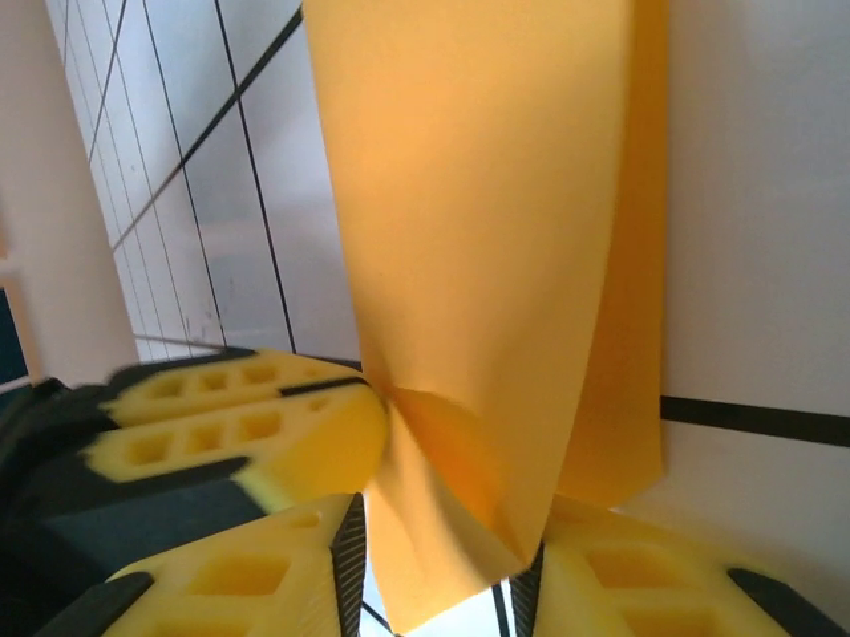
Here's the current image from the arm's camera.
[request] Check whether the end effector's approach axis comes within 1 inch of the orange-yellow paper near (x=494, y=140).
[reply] No.
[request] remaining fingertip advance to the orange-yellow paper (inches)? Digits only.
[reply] 1.0
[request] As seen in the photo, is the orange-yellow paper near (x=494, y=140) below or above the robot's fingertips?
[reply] Above.
